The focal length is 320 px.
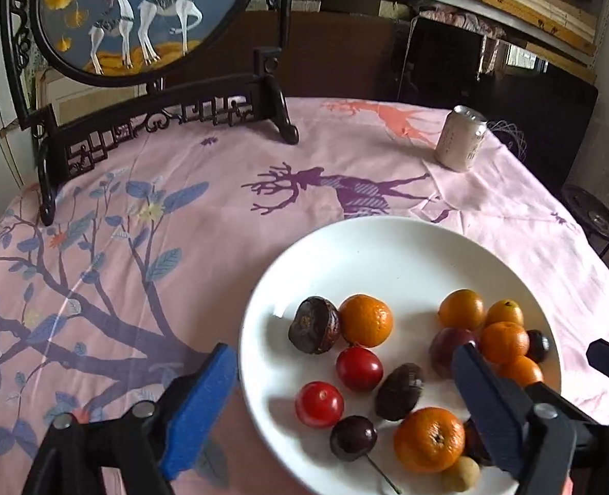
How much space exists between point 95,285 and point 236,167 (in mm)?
222

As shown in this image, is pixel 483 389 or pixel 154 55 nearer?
pixel 483 389

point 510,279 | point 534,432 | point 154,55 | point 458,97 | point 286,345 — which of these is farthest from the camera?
point 458,97

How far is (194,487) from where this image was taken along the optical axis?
0.503ft

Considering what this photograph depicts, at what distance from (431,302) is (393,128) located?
366mm

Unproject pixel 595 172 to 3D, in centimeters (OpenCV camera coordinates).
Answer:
(137.4, -38.6, 99.9)

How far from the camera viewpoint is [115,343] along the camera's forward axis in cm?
22.1

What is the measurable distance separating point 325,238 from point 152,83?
324mm

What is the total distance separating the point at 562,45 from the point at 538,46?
8.01 inches

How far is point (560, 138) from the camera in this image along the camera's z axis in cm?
100.0

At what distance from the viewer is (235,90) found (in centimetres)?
42.3

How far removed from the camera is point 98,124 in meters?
0.345

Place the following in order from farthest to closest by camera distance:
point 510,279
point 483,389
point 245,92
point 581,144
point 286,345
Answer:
point 581,144, point 245,92, point 510,279, point 286,345, point 483,389

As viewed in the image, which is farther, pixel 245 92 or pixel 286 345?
pixel 245 92

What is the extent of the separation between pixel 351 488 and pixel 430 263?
0.206 metres

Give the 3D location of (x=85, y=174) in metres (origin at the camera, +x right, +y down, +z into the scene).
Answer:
(-0.332, -0.110, 0.381)

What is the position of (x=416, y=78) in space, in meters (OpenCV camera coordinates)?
(0.371, -0.599, 0.944)

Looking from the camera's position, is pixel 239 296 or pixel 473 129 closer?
pixel 239 296

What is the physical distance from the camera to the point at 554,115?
0.944 m

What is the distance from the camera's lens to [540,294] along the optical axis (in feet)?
0.884

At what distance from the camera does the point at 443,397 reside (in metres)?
0.198

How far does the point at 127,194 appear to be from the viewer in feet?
1.137

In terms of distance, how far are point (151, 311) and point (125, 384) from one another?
68 mm
